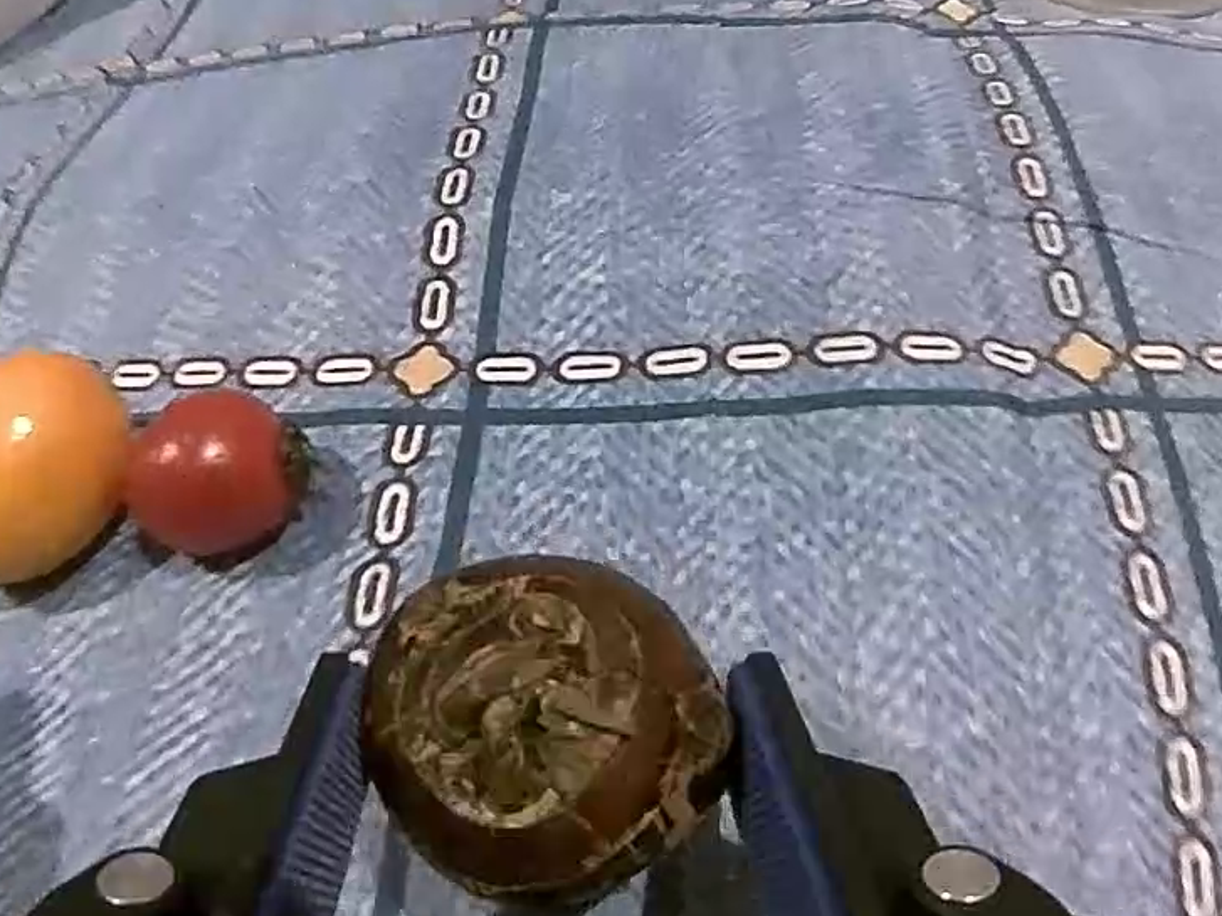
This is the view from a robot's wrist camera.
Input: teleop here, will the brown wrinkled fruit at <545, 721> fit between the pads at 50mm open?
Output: Yep
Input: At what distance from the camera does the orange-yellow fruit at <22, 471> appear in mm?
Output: About 160mm
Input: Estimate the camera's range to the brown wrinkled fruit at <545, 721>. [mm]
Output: About 104mm
